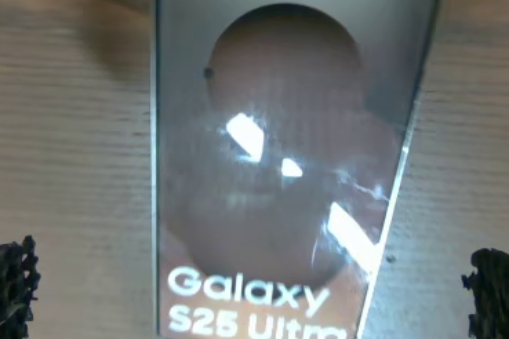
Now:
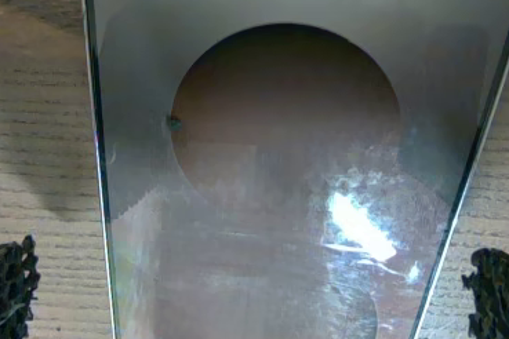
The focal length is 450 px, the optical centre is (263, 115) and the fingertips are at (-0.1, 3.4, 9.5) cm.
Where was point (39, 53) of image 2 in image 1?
[115, 26]
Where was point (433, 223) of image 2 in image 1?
[391, 151]
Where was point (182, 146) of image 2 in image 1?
[214, 92]
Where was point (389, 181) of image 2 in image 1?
[358, 118]
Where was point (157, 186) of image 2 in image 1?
[194, 126]
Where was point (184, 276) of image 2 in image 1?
[209, 195]
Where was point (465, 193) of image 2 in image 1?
[413, 131]
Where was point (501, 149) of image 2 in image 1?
[440, 100]
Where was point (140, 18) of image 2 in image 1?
[189, 2]
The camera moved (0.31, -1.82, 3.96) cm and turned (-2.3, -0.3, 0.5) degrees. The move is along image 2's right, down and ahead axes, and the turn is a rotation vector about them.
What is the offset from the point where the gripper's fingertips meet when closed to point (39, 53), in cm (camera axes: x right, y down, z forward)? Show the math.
Same point in image 1: (115, 26)
Lens distortion: small
Without the rotation = (115, 26) rotated by (2.3, 0.3, -0.5) degrees = (115, 9)
Shift in x = 115 − 39 = 76 px
Pixels from centre = 115 − 263 = -148 px
Depth = (focal length × move right − pixels from centre × move ahead) ÷ shift = (450 × 0.31 − (-148) × 3.96) ÷ 76 = (139.5 − (-586.08)) ÷ 76 = 725.58 ÷ 76 = 9.5 cm
Right of the camera = (x − centre x) × depth ÷ focal length = (39 − 263) × 9.5 ÷ 450 = -4.7 cm
Down from the camera = (y − centre y) × depth ÷ focal length = (53 − 115) × 9.5 ÷ 450 = -1.3 cm
From the fingertips = (right, down, depth) − fingertips = (-4.7, -1.3, 9.5) − (-0.1, 3.4, 9.5) = (-4.6, -4.7, 0.0) cm
Between the fingers? no
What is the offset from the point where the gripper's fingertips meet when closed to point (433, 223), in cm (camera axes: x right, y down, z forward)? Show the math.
Same point in image 1: (391, 151)
Lens distortion: small
Without the rotation = (391, 151) rotated by (2.3, 0.3, -0.5) degrees = (393, 132)
Shift in y = 132 − 223 = -91 px
Pixels from centre = 132 − 115 = 17 px
Depth = (focal length × move down − pixels from centre × move ahead) ÷ shift = (450 × (-1.82) − 17 × 3.96) ÷ (-91) = (-819 − 67.32) ÷ (-91) = -886.32 ÷ (-91) = 9.7 cm
Right of the camera = (x − centre x) × depth ÷ focal length = (433 − 263) × 9.7 ÷ 450 = 3.7 cm
Down from the camera = (y − centre y) × depth ÷ focal length = (223 − 115) × 9.7 ÷ 450 = 2.3 cm
From the fingertips = (right, down, depth) − fingertips = (3.7, 2.3, 9.7) − (-0.1, 3.4, 9.5) = (3.8, -1.1, 0.2) cm
Between the fingers? maybe
